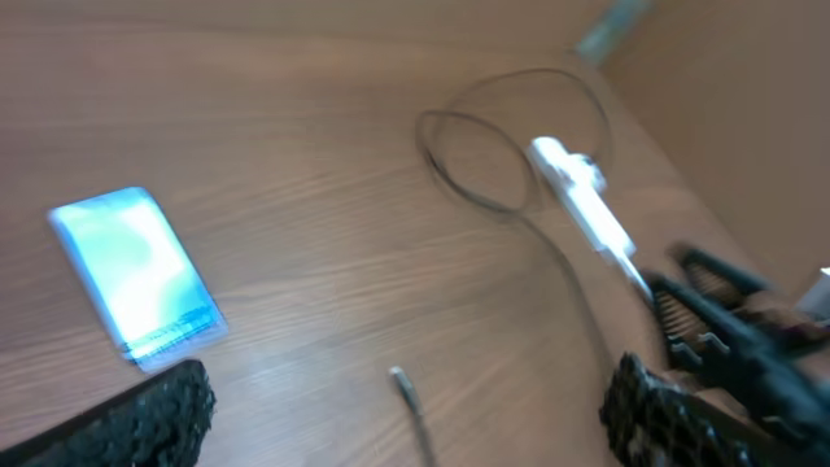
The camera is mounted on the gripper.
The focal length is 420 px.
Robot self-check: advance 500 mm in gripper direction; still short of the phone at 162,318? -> no
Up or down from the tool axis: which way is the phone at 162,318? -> down
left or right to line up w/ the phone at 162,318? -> left
